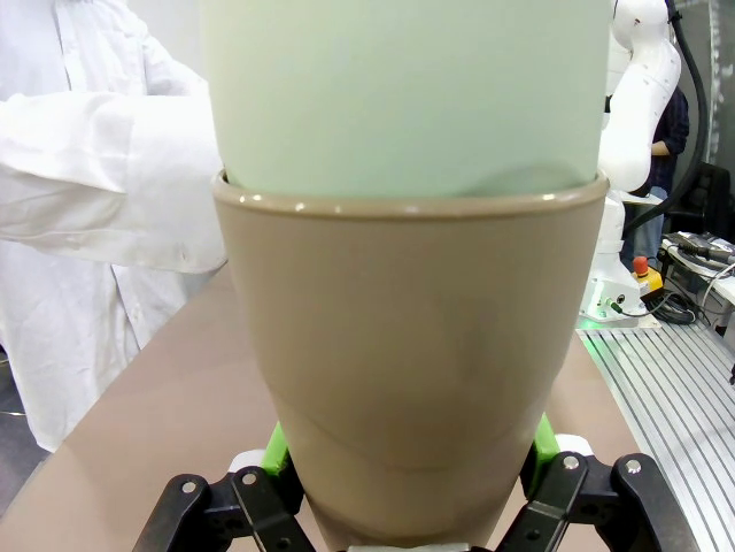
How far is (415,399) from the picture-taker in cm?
6.9

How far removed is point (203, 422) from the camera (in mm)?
394

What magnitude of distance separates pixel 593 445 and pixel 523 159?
38.8 centimetres

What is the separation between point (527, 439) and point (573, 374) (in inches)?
16.62

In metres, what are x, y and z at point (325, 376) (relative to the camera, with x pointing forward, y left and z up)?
(0.070, 0.007, -0.016)

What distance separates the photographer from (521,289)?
6.1 cm

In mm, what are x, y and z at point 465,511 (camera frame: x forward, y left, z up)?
(90, -24, -56)

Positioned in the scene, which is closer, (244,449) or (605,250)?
(244,449)

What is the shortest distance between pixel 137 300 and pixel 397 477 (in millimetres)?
578

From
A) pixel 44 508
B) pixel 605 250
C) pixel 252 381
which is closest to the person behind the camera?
pixel 44 508

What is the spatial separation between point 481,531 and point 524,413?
4.9cm

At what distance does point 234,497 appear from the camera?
0.293 ft

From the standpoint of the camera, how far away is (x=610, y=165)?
65.8cm

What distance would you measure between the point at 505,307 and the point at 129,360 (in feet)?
2.035

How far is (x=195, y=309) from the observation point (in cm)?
62.3

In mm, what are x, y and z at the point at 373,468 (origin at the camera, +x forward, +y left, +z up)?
(79, -1, -38)

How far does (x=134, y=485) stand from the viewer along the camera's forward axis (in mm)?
308

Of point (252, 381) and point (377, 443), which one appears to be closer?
point (377, 443)

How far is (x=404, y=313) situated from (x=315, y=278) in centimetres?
1.4

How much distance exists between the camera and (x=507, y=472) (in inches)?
3.56

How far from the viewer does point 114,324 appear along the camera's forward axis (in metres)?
0.518

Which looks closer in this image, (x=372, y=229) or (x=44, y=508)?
(x=372, y=229)

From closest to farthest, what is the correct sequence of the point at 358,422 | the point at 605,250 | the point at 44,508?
the point at 358,422 < the point at 44,508 < the point at 605,250
